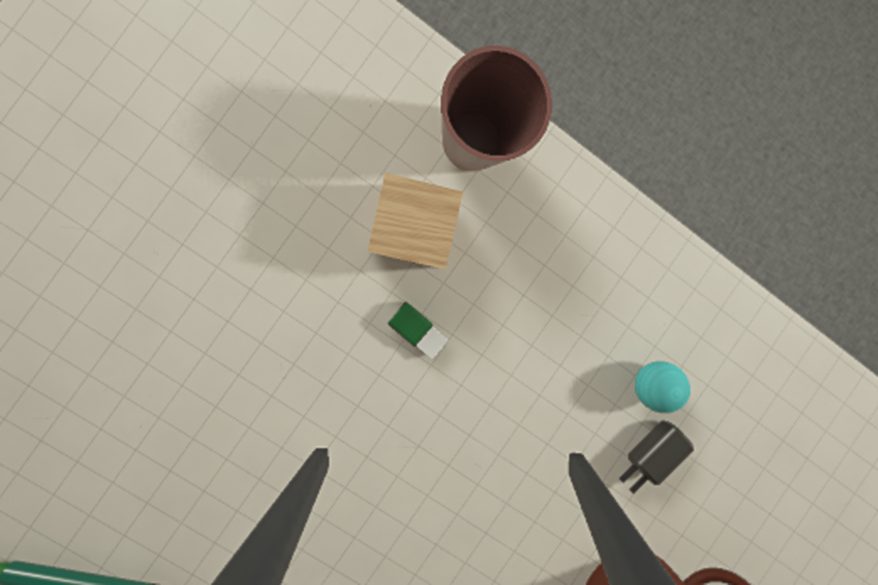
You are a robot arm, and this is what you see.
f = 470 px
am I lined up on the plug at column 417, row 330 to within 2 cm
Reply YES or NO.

NO

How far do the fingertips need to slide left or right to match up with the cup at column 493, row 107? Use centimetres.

right by 3.0

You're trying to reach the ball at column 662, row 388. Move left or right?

right

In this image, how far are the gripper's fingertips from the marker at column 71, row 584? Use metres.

0.361

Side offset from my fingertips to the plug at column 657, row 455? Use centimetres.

right by 16.0

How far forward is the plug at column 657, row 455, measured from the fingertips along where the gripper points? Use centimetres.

19.7

